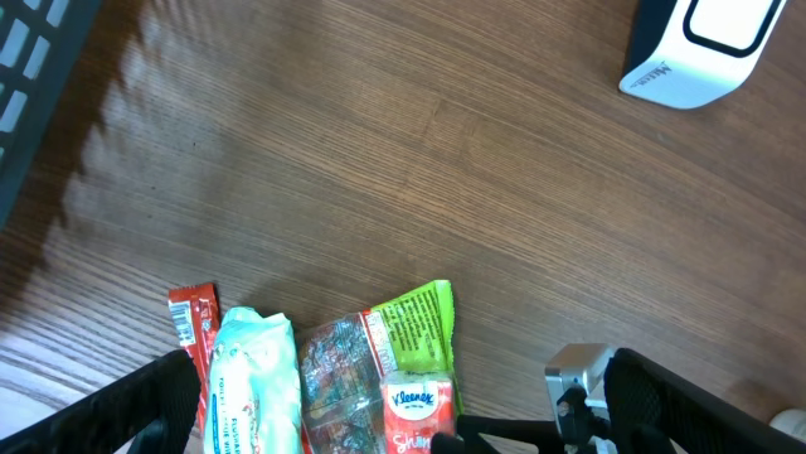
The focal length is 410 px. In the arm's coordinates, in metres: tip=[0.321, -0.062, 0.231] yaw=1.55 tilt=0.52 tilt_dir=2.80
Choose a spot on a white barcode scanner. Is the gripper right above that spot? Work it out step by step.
White barcode scanner: at (698, 43)
Going straight down, the gripper lands at: (349, 277)
Gap right in the picture ≈ 0.270 m
Gap up in the picture ≈ 0.190 m
Picture right, in the arm's axes = (cos(yaw), sin(yaw)) = (cos(1.55), sin(1.55)) = (0.021, 1.000)
Picture up, in the arm's axes = (-sin(yaw), cos(yaw)) = (-1.000, 0.021)
Move = gap right * picture right + gap up * picture up = 0.270 * (0.021, 1.000) + 0.190 * (-1.000, 0.021) = (-0.184, 0.274) m
Target = tip + move = (0.321, -0.062) + (-0.184, 0.274) = (0.137, 0.212) m
Distance to move = sqrt((-0.184)^2 + 0.274^2) = 0.330 m
Lined up (within 0.02 m)? 0.330 >= 0.02, so no
